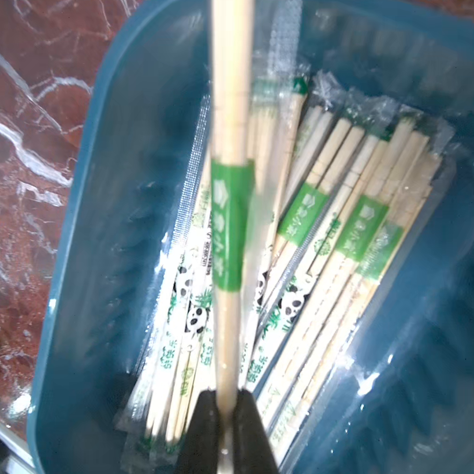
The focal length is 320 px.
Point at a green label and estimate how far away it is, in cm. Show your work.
Pixel: (231, 177)
Edges: (232, 166), (232, 291)
Size in pixels = 291 - 166 = 125 px
Physical size: about 3.2 cm
Distance = focal length * physical size / size in pixels = 320 * 3.2 / 125 = 8.2 cm
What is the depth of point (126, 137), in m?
0.120
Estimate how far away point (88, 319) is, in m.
0.156
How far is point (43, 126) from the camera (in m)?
0.194
